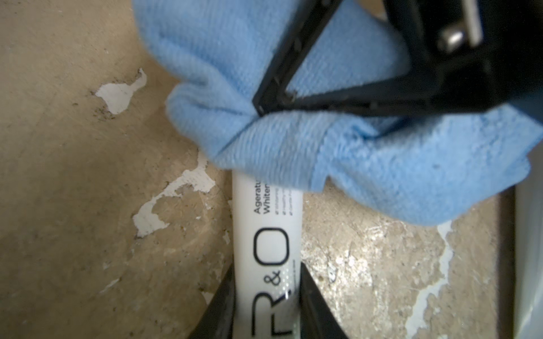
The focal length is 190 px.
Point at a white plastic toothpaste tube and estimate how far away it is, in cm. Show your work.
Location: (266, 211)
Opposite edges: (234, 255), (300, 255)
Span in pixels = 300 - 234 = 66 px
Physical span ≈ 2.8 cm
Depth = focal length · physical span / span in pixels = 190 · 2.8 / 66 = 8.1 cm
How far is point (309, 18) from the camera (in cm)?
6.2
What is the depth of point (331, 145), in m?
0.063
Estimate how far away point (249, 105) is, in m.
0.079
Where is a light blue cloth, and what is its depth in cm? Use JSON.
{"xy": [417, 168], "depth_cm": 6.5}
